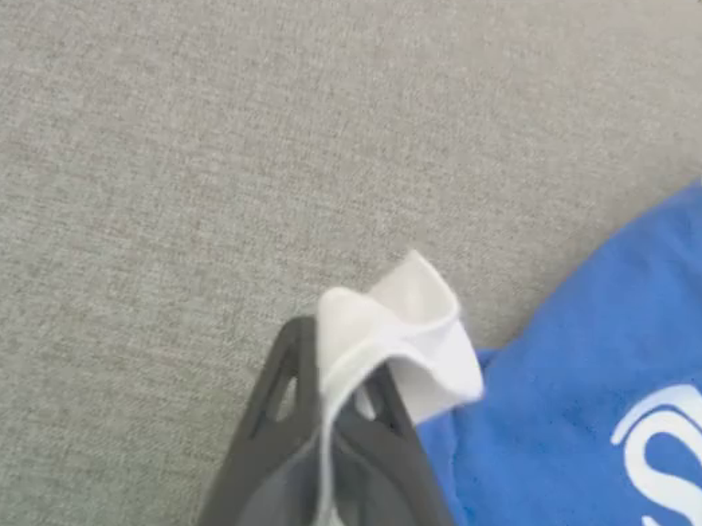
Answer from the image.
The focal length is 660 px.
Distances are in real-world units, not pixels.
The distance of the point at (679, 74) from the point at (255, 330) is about 23.5 centimeters.
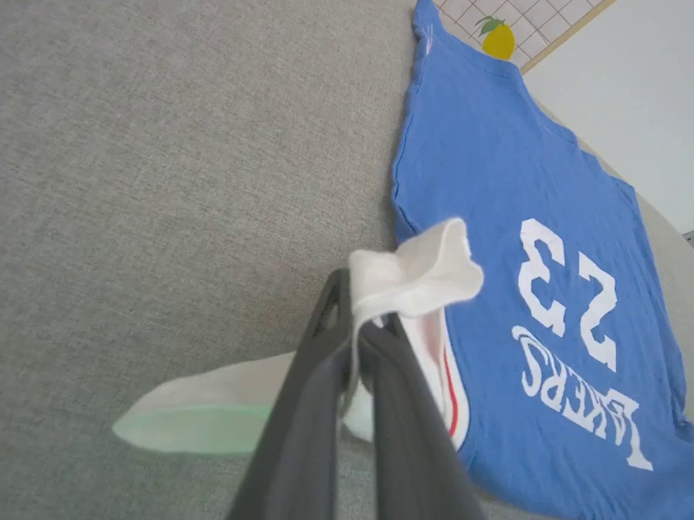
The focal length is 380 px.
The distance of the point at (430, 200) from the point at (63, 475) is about 21.1 centimeters.
